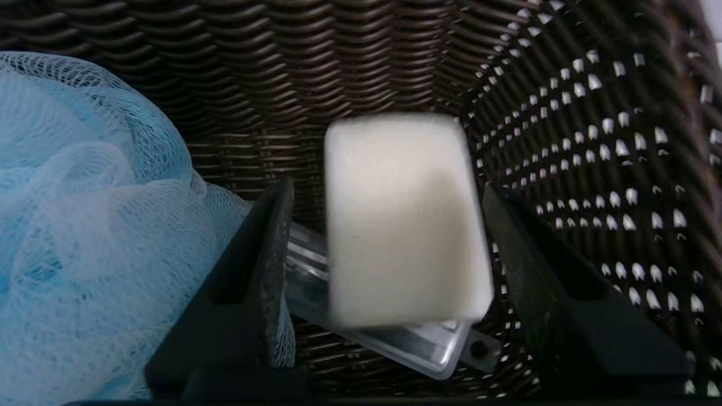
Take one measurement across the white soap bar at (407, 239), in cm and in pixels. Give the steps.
True span ≈ 9.1 cm
Endpoints: (399, 114), (413, 323)
Span in pixels = √((413 - 399)² + (323 - 114)²) = 209 px
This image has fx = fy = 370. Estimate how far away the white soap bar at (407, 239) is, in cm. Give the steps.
Distance = focal length × true span / span in pixels = 370 × 9.1 / 209 = 16.1 cm
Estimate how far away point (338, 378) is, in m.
0.166
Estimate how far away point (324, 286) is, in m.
0.160
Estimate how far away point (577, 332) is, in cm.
7.0
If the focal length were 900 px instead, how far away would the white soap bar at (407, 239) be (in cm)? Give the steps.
Distance = focal length × true span / span in pixels = 900 × 9.1 / 209 = 39.2 cm
